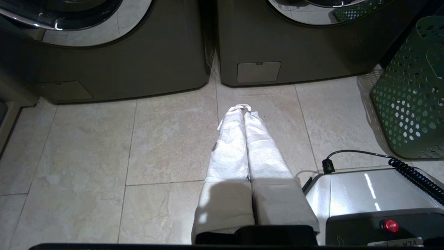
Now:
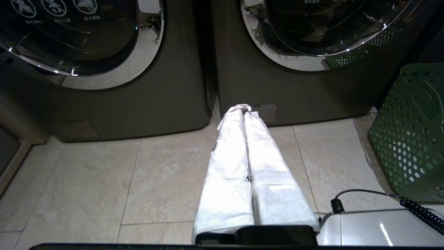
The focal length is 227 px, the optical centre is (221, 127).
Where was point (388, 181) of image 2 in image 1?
[387, 139]
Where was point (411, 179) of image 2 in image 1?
[411, 138]
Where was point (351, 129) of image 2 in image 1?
[354, 88]
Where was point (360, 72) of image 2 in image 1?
[372, 25]
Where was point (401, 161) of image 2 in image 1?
[403, 120]
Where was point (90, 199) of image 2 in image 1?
[91, 161]
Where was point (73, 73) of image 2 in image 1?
[56, 27]
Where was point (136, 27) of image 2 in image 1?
out of view
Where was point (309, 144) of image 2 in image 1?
[311, 104]
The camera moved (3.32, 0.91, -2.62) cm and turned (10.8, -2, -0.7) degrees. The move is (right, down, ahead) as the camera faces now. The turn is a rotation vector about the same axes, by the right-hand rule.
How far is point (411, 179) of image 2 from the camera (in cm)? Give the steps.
Match in image 1: (411, 138)
Lens distortion: small
Corrected for the turn = (411, 138) rotated by (-10.8, 2, 0.7) degrees = (430, 185)
Shift in x = 430 − 411 = 19 px
Pixels from centre = 430 − 221 = 209 px
Depth = (focal length × move right − pixels from centre × move ahead) / shift = (227 × 3.32 − 209 × (-2.62)) / 19 = (753.64 − (-547.58)) / 19 = 1301.22 / 19 = 68.5 cm
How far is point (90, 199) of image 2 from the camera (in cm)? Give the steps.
Match in image 1: (91, 161)
Lens distortion: small
Corrected for the turn = (91, 161) rotated by (-10.8, 2, 0.7) degrees = (95, 204)
Shift in x = 95 − 90 = 5 px, too small to triangulate
Depth ≈ 84.5 cm
